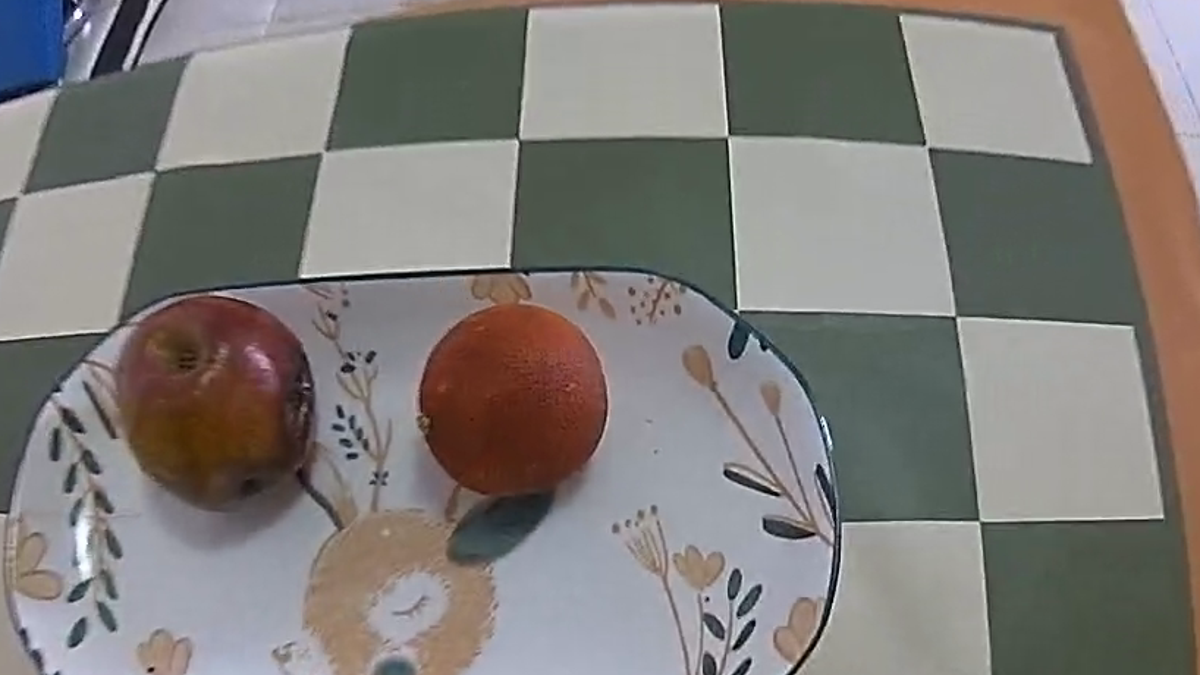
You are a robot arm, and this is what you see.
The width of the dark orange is 53mm.
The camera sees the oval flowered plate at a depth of 262mm.
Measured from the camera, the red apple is 238mm away.
